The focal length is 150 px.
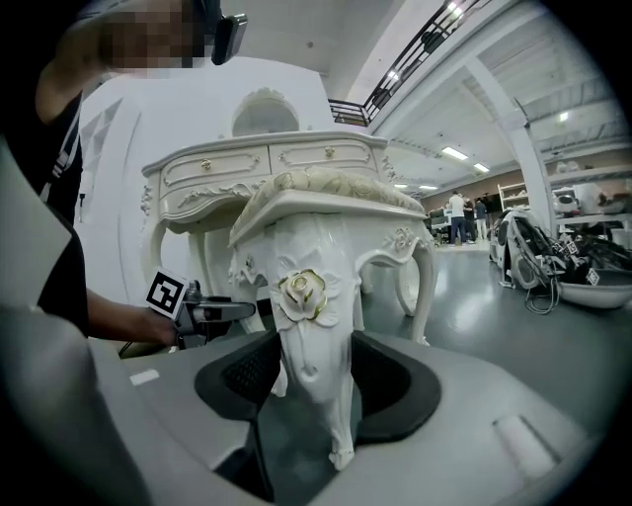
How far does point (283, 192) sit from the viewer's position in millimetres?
91

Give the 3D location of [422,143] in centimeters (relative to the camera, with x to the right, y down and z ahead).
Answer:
(278.9, -289.4, 280.2)

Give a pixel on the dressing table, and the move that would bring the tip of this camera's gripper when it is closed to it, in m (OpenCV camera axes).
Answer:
(266, 163), offset (-0.108, -0.276, 0.211)

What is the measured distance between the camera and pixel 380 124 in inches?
92.78

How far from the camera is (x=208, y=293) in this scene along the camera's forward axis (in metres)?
0.64

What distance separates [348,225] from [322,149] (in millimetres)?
342

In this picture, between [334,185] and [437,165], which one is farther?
[437,165]

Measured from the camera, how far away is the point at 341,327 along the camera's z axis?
0.09 m

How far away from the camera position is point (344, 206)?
10.0 cm

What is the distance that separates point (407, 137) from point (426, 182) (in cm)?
297.0

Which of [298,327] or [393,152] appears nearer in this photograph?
[298,327]

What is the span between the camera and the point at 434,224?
4.25 meters

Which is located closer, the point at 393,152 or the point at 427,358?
the point at 427,358

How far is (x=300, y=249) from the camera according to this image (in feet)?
0.32

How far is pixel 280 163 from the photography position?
322mm

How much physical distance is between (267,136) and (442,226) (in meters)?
5.72

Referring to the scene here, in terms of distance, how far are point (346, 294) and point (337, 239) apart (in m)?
0.04

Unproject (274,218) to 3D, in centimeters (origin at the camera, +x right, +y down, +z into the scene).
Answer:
(-2.9, -2.7, 10.3)
